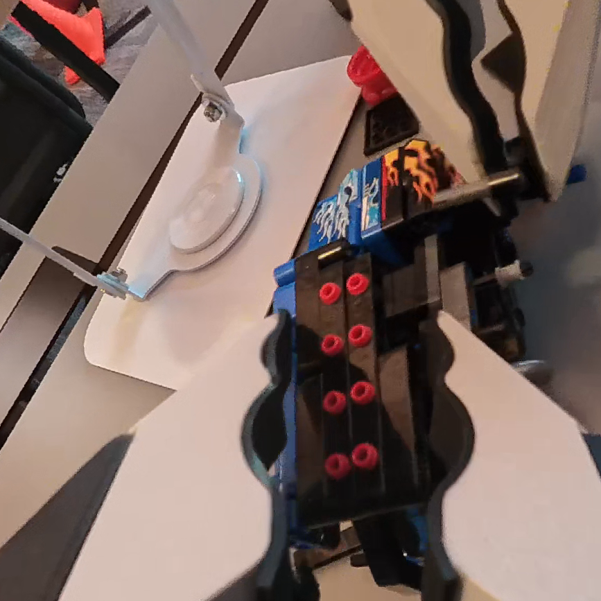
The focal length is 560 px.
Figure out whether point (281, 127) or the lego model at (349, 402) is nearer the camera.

The lego model at (349, 402).

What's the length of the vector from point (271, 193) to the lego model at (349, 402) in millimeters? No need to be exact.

235 mm.

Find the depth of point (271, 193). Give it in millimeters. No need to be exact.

348 mm.

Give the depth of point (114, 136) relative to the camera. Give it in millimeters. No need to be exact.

558 mm.

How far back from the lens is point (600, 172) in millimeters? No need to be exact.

219 mm.

